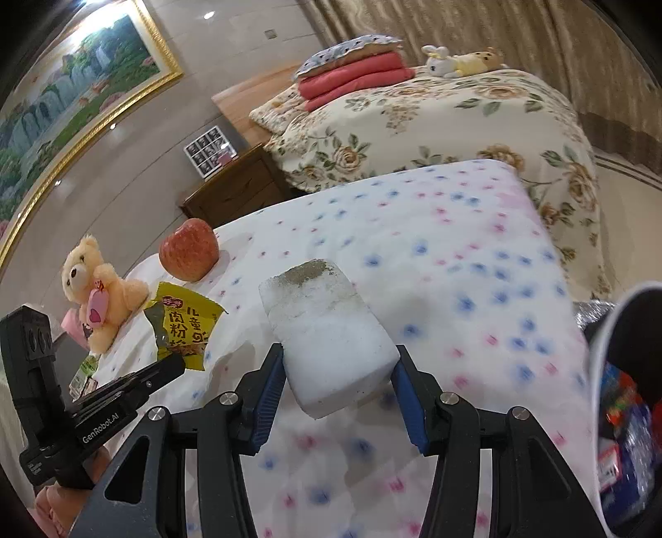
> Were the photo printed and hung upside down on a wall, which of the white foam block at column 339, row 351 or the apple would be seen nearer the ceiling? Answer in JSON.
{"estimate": "the white foam block"}
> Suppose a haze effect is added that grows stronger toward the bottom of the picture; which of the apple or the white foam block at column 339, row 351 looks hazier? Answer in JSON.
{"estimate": "the white foam block"}
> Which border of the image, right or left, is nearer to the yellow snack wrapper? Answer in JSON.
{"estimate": "left"}
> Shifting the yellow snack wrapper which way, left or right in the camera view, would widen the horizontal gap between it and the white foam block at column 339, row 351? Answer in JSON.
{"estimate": "left"}
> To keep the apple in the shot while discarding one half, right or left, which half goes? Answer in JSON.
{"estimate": "right"}
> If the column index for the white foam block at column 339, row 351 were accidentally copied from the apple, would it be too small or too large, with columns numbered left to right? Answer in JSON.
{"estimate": "too small"}
